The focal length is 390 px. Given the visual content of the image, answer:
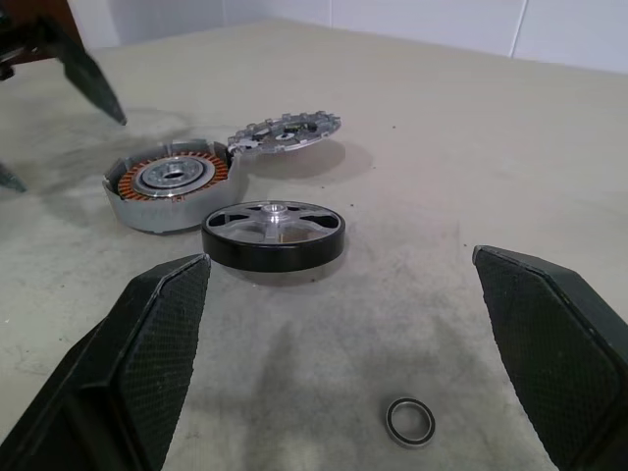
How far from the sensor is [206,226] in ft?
0.71

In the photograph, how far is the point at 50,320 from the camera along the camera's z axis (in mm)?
208

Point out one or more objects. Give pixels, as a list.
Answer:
- small thin dark washer ring [410, 421]

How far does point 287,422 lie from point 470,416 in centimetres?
7.5

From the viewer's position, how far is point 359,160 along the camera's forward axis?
1.103ft

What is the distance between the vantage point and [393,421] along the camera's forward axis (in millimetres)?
157

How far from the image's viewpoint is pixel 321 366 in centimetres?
18.0

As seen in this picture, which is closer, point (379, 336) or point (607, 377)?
point (607, 377)

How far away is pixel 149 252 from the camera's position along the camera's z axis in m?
0.25

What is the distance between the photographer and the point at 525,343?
78 mm

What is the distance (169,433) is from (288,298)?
142 millimetres

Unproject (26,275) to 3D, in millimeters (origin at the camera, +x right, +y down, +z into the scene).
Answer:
(-174, 26, 238)

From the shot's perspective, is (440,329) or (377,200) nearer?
(440,329)

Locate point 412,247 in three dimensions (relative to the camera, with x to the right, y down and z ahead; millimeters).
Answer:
(65, 8, 242)

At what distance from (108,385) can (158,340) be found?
14 mm

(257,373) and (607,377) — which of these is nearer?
(607,377)

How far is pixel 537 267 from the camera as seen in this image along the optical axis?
0.254ft

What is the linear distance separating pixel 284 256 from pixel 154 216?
11.0 centimetres
